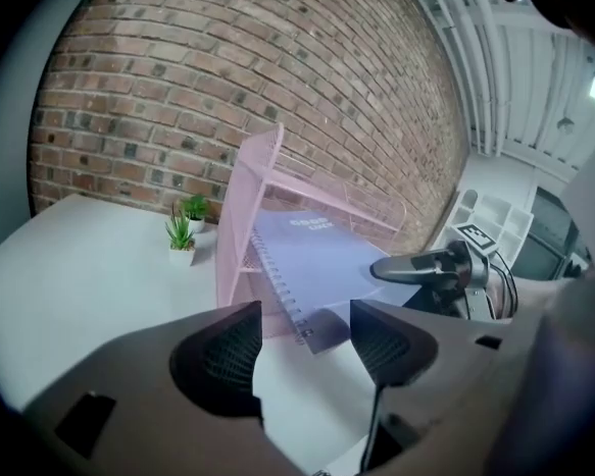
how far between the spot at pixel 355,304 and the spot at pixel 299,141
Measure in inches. approx. 21 inches
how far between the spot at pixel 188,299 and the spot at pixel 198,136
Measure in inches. approx. 16 inches
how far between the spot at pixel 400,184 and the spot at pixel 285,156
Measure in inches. approx. 32 inches
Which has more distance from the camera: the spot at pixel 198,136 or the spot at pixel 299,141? the spot at pixel 299,141
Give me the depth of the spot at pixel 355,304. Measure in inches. approx. 3 inches
